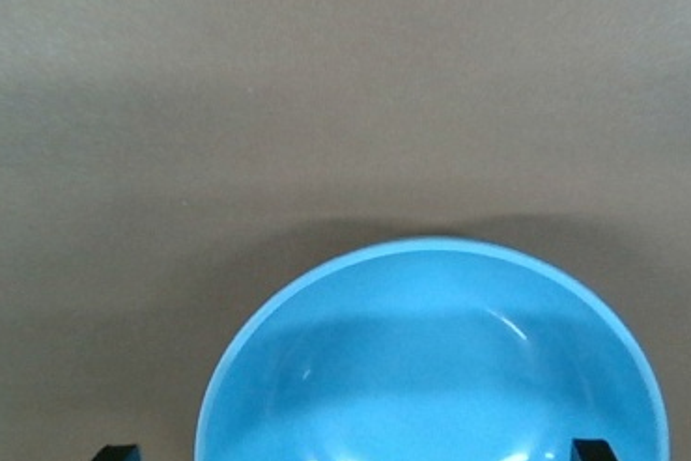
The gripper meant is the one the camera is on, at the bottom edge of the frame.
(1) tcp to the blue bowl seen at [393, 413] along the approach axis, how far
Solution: Looks like 3.4in.
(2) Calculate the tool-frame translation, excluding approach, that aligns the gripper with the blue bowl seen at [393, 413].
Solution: You'd move 0.2in right and 1.0in down.
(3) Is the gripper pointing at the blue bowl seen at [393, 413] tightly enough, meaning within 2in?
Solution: yes
